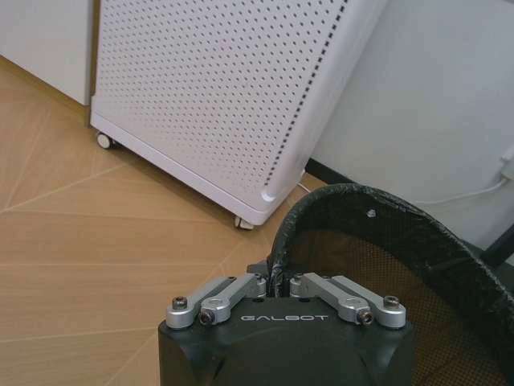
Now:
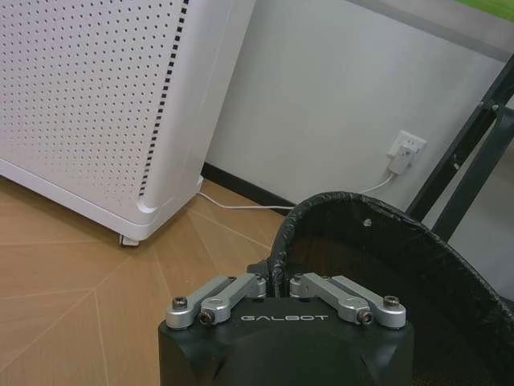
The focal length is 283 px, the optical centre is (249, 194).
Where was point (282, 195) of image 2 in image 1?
hidden
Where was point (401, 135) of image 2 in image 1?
out of view
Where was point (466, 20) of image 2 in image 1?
out of view
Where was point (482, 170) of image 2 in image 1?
out of view
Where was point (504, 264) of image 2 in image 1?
out of view
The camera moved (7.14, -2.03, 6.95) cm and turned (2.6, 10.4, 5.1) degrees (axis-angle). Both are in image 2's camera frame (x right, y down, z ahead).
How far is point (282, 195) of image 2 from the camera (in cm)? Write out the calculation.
Same point in image 1: hidden, so can't triangulate
Estimated depth ≈ 89.6 cm
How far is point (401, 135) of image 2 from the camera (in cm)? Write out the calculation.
Same point in image 1: out of view, so can't triangulate
Estimated depth ≈ 74.5 cm
